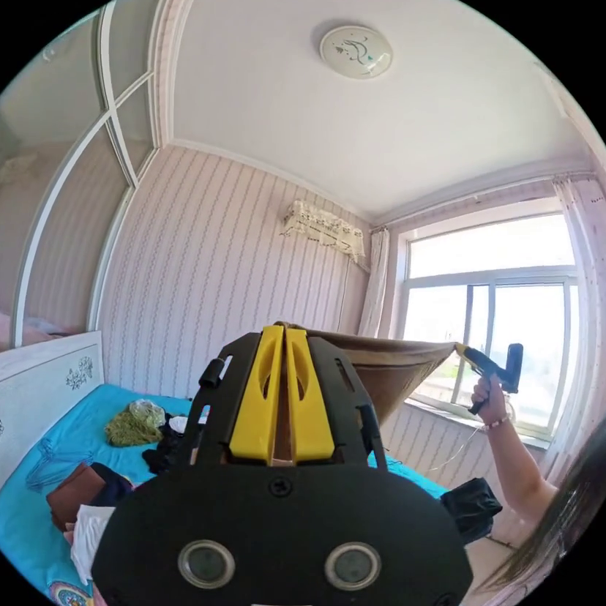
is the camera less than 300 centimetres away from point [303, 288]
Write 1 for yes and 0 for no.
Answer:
1
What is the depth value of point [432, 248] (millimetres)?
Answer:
About 2272 millimetres.
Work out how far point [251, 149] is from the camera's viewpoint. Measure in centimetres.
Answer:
Roughly 184.4 centimetres.
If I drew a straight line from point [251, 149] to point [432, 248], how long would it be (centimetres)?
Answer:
236.7 centimetres or so.
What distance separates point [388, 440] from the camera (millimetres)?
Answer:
Somewhere near 1858 millimetres.
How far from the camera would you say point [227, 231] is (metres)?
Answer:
The camera is 1.906 metres from point [227, 231].
